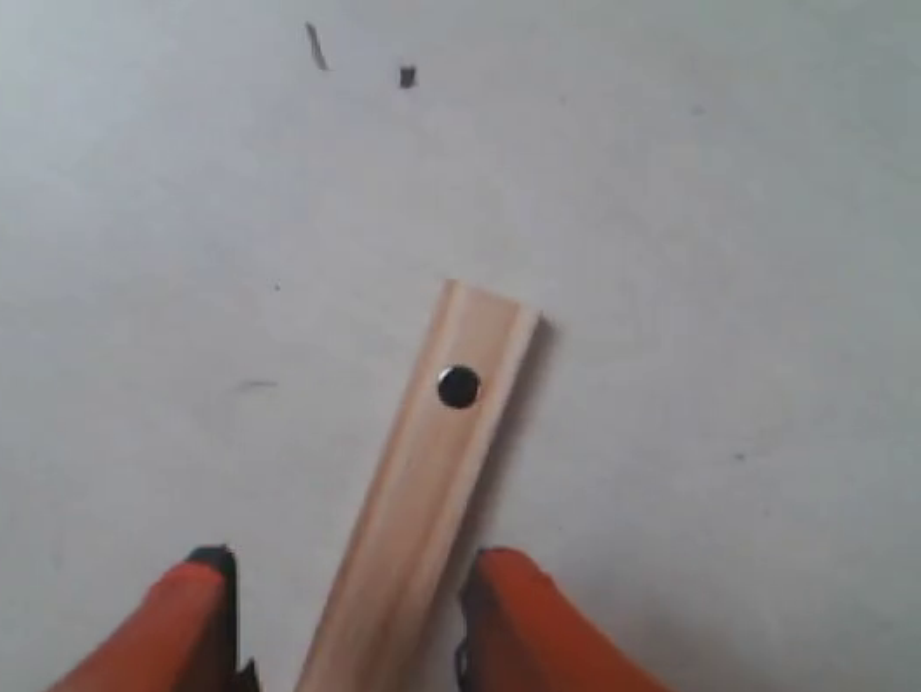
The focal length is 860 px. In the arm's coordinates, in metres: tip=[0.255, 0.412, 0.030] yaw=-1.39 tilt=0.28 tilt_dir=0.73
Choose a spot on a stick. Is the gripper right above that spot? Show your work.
Stick: at (420, 506)
Spot straight below the gripper: (380, 548)
Error right in the image ≈ 0.007 m
Error up in the image ≈ 0.008 m
Image right, in the arm's axes = (cos(yaw), sin(yaw)) = (cos(-1.39), sin(-1.39)) = (0.180, -0.984)
Image up, in the arm's axes = (-sin(yaw), cos(yaw)) = (0.984, 0.180)
Move = error right · image right + error up · image up = 0.007 · (0.180, -0.984) + 0.008 · (0.984, 0.180) = (0.009, -0.005) m
Target = tip + move = (0.255, 0.412) + (0.009, -0.005) = (0.264, 0.407) m
Length of the move = √(0.009² + (-0.005)²) = 0.010 m
Lined up (within 0.02 m)? 0.010 < 0.02, so yes
